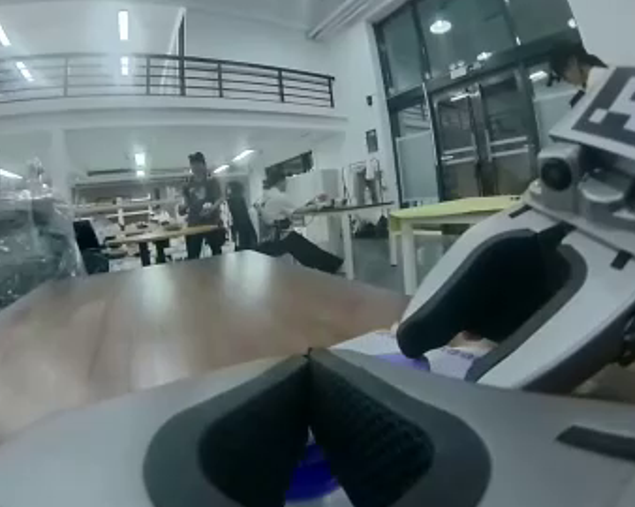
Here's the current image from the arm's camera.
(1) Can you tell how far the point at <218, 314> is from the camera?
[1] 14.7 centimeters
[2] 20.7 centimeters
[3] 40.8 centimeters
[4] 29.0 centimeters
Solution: 3
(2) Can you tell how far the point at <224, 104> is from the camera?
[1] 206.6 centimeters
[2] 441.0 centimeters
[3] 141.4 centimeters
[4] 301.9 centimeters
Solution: 2
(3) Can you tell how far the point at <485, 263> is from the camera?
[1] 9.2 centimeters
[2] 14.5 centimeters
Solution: 2
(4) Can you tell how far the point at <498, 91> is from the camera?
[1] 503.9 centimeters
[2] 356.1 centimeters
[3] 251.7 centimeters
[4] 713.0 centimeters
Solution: 2
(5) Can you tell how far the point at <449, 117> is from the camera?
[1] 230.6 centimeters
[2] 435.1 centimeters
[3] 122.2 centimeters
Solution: 2
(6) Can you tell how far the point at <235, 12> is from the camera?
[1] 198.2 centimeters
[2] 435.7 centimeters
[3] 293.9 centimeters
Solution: 2
